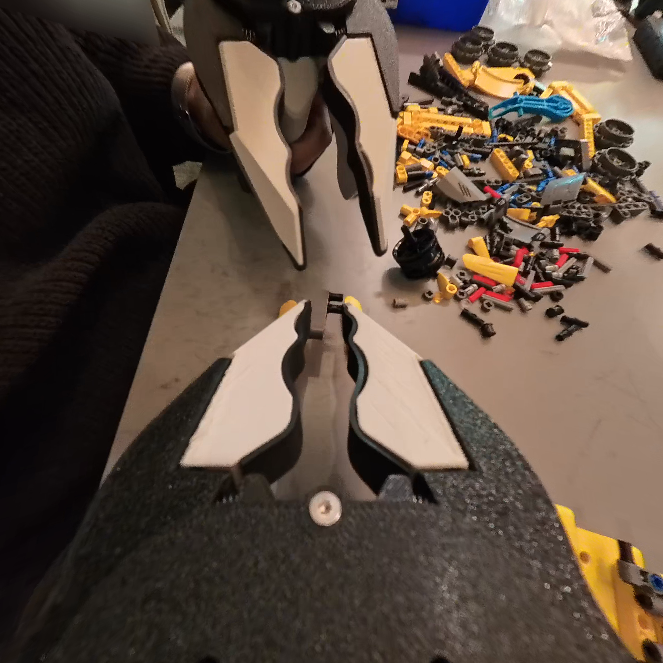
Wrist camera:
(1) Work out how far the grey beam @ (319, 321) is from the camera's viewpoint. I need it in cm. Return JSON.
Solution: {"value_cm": 15.1}
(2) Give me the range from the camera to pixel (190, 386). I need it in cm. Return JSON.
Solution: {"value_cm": 8.4}
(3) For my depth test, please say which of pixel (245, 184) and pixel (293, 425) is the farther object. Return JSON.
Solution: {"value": "pixel (245, 184)"}
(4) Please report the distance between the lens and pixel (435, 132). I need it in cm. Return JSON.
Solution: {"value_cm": 27.3}
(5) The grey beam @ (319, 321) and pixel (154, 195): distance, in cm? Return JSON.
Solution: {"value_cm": 19.9}
